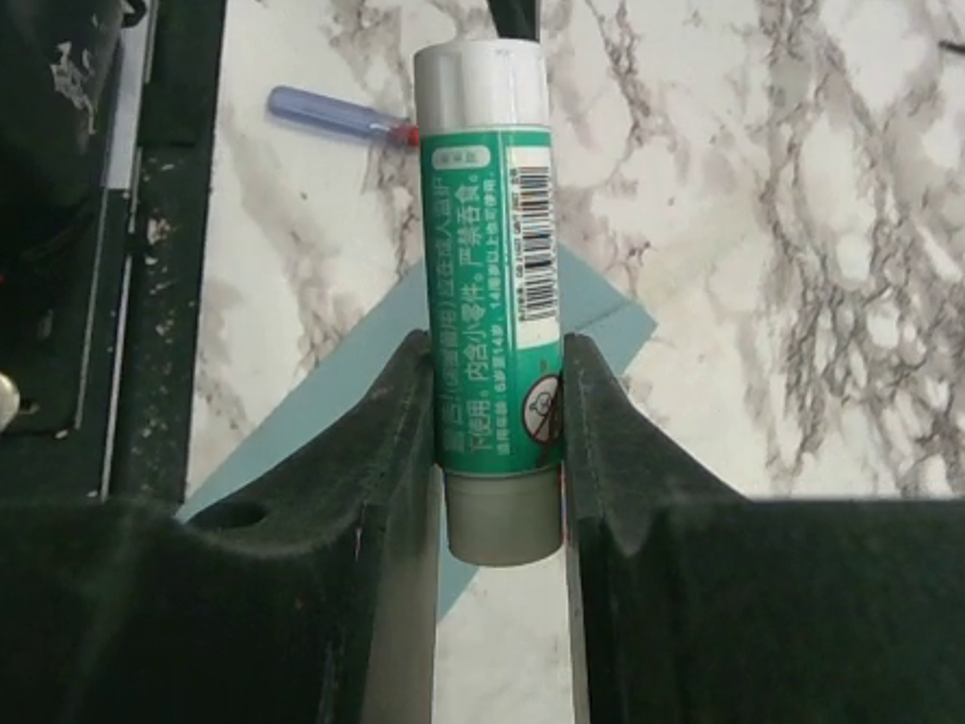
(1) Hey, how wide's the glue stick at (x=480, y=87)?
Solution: For the glue stick at (x=480, y=87), the width is 1.8 cm.
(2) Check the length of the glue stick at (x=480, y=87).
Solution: The real-world length of the glue stick at (x=480, y=87) comes to approximately 7.2 cm.
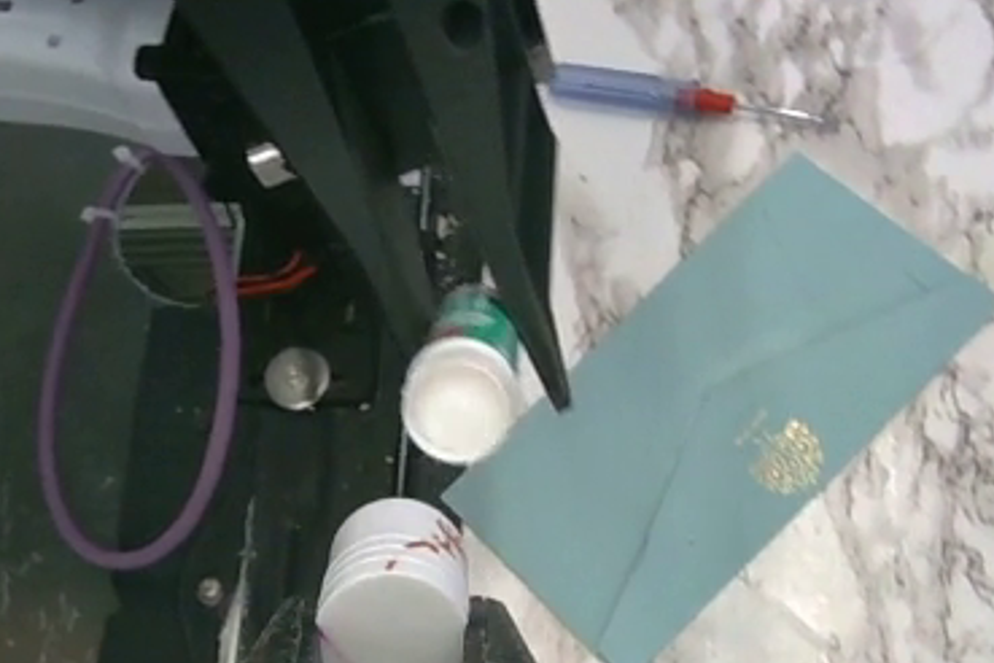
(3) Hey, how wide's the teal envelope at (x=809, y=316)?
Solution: For the teal envelope at (x=809, y=316), the width is 10.7 cm.
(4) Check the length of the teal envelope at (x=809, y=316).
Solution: The real-world length of the teal envelope at (x=809, y=316) comes to approximately 22.0 cm.
